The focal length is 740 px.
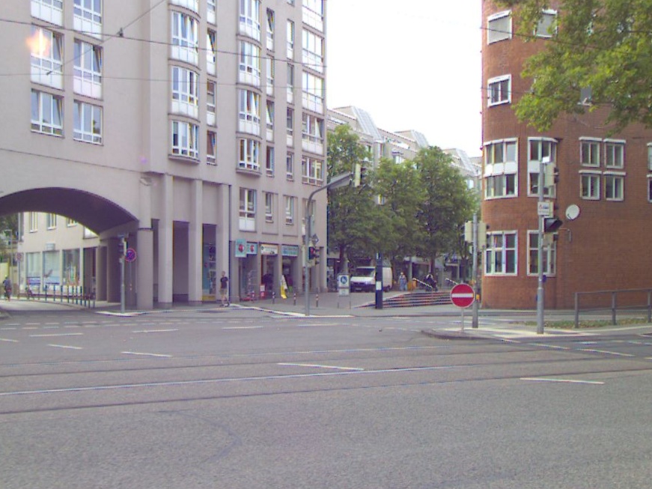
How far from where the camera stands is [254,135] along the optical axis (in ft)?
143

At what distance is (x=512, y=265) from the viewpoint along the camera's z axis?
4201cm

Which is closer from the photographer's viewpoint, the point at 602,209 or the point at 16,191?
the point at 16,191

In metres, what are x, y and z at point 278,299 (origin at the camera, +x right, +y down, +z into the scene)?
(-2.67, 2.86, 39.81)

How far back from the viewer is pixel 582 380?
1054cm

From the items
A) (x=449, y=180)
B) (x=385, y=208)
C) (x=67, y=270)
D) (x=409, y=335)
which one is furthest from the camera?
(x=449, y=180)

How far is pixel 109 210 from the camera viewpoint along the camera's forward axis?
3870 centimetres

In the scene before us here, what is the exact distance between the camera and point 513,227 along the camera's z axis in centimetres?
4208

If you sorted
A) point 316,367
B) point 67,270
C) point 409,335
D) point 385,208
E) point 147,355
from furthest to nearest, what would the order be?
point 385,208 > point 67,270 > point 409,335 > point 147,355 > point 316,367

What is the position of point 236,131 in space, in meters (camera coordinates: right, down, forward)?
(-5.20, -6.25, 42.32)

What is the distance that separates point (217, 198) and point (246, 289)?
5745 millimetres

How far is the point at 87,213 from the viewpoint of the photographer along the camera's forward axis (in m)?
42.4

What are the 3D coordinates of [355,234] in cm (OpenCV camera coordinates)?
(212, -76, 5899)

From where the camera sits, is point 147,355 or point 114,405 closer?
point 114,405

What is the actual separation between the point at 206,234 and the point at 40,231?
19534mm

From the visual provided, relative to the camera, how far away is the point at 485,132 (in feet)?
142

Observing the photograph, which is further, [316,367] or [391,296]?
[391,296]

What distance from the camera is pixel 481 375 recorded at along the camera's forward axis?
11.0 m

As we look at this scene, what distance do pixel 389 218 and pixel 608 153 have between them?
66.2 feet

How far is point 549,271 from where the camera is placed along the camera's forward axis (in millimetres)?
42906

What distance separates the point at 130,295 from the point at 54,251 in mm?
16766

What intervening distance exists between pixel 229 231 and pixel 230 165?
364 centimetres

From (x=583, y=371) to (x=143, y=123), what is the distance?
28585mm
